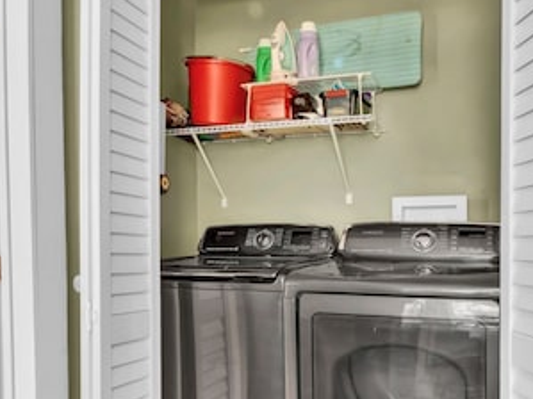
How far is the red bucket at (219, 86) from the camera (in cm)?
228.7
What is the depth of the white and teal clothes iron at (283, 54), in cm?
228.1
